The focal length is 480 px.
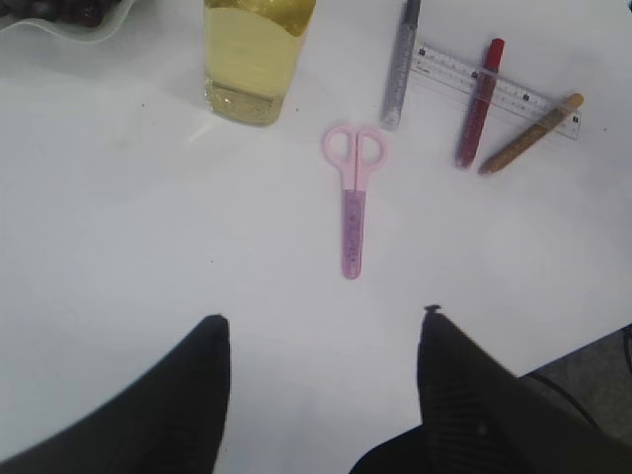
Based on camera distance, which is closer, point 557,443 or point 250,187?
point 557,443

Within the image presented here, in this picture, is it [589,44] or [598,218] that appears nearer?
[598,218]

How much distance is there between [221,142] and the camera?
1.205 ft

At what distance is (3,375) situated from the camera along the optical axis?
0.300m

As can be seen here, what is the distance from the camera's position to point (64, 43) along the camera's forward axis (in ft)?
1.172

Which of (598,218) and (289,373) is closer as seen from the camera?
(289,373)

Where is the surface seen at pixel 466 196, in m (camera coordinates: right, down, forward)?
(0.125, -0.021, 0.405)

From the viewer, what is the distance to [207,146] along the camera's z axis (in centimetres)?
36.4

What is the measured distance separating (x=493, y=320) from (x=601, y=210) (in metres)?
0.150

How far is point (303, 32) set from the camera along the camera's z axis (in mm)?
264

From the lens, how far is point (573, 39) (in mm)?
469

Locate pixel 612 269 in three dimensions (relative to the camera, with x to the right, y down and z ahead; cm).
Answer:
(25.4, 4.1, 42.1)

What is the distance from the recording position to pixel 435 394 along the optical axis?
0.105 m

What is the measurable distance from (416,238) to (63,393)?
267 millimetres

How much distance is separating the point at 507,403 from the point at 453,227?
1.074 ft

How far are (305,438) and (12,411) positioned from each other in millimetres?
183

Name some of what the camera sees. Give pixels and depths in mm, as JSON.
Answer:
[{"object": "pink scissors", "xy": [353, 193], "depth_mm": 381}, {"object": "bare tabletop", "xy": [149, 227], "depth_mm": 341}]

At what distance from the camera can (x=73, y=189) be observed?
335mm
